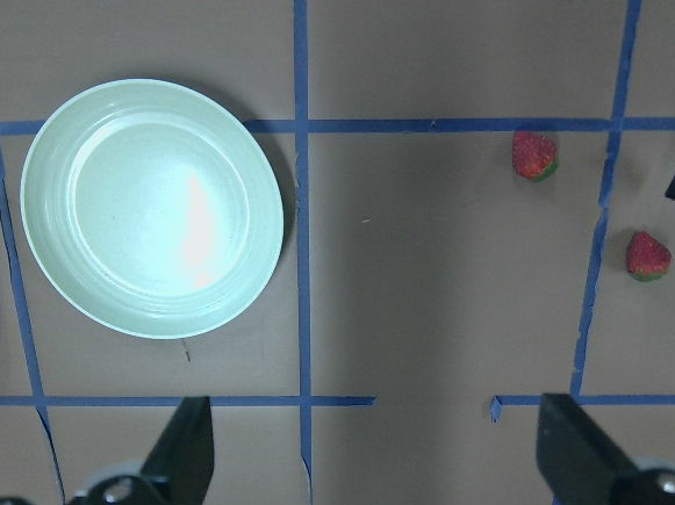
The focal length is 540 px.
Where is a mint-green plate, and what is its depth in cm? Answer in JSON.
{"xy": [153, 221], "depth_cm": 42.9}
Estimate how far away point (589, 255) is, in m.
0.440
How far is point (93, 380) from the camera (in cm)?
47.6
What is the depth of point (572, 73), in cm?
39.8
